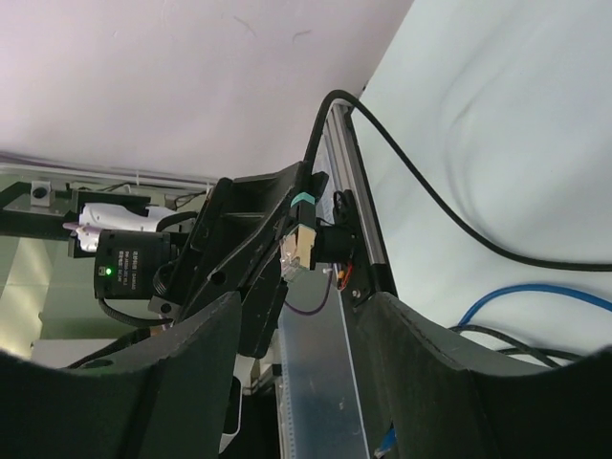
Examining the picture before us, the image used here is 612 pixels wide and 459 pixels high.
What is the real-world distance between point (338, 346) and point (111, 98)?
0.59 metres

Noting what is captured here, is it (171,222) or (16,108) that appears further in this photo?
(16,108)

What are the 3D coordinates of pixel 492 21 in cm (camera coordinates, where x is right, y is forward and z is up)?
(19.4, 39.3, 22.5)

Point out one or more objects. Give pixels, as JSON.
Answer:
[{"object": "plug", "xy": [301, 245]}]

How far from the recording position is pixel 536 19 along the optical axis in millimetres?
342

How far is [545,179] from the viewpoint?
0.32m

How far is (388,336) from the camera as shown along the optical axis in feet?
0.26

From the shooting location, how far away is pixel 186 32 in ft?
1.96

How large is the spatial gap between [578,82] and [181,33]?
55.4cm

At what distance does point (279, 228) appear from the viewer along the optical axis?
19.8cm

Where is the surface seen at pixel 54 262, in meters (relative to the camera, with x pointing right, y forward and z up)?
(-1.163, 1.677, -0.135)

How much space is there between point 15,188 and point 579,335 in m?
0.90

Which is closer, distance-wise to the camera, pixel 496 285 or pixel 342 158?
pixel 496 285

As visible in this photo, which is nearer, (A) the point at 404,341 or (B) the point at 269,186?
(A) the point at 404,341

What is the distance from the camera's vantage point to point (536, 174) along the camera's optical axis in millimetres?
328

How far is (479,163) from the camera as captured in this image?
1.293 ft

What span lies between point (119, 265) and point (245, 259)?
13.5 centimetres

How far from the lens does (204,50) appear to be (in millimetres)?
627
